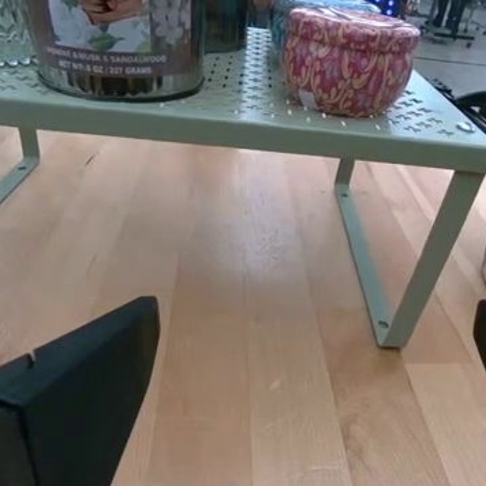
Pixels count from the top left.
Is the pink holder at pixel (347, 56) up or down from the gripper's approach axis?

up

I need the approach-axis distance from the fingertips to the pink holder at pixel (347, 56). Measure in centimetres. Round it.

11 cm

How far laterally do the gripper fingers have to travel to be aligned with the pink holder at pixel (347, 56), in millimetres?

right: 16 mm

